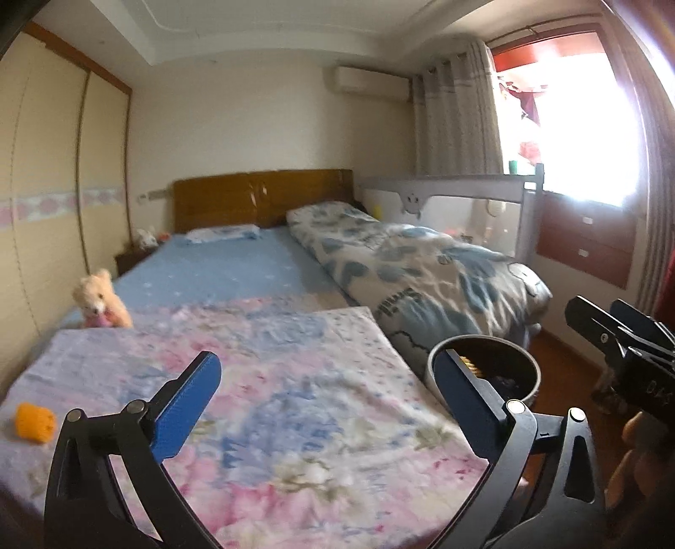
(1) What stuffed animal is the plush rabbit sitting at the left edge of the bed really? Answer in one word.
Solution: Bear
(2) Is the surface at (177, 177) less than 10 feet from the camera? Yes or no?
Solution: Yes
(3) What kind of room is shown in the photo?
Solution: It is a bedroom.
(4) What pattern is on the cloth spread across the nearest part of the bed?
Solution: It has a floral pattern in pink, blue and purple tones.
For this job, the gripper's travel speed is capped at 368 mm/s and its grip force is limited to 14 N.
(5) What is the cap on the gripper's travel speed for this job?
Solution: The gripper's travel speed is capped at 368 mm/s.
